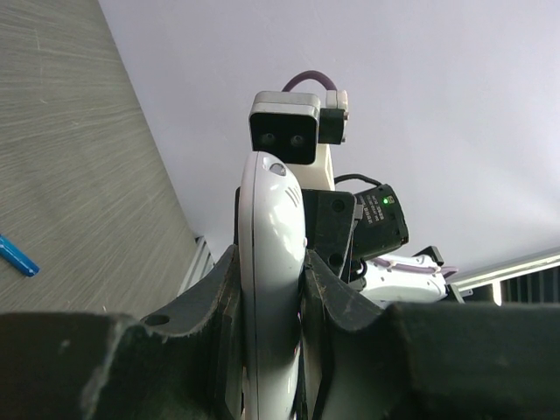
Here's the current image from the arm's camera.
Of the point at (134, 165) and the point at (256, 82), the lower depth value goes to the point at (134, 165).
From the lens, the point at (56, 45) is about 16.4 in away.
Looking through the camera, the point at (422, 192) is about 30.2 in away.
